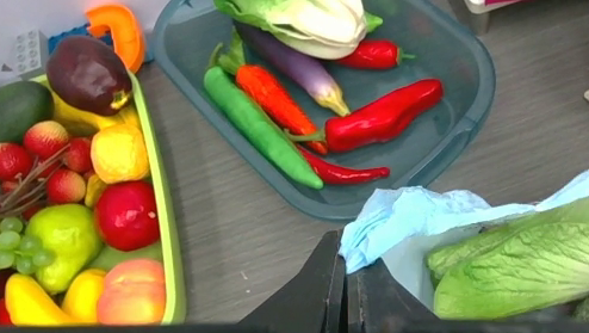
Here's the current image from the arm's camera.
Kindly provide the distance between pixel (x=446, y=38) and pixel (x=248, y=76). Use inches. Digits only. 8.9
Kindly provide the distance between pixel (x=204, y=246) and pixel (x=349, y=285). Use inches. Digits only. 19.3
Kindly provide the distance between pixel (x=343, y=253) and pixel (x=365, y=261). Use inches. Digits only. 0.3
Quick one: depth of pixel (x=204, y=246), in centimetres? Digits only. 57.5
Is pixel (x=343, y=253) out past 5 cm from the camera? Yes.
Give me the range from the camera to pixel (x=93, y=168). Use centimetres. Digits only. 59.3
